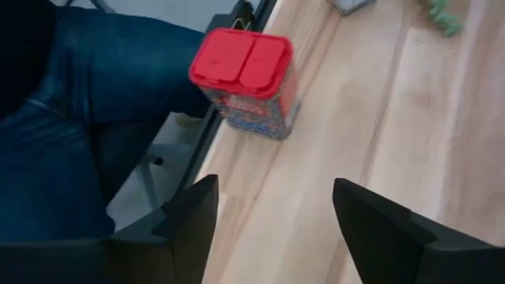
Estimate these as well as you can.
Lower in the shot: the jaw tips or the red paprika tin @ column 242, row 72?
The jaw tips.

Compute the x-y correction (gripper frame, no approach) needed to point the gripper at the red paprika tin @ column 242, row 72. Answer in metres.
Left by 0.02 m, then up by 0.04 m.

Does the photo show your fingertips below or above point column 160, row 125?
Below.

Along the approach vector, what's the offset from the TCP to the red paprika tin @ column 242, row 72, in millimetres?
Approx. 77 mm.

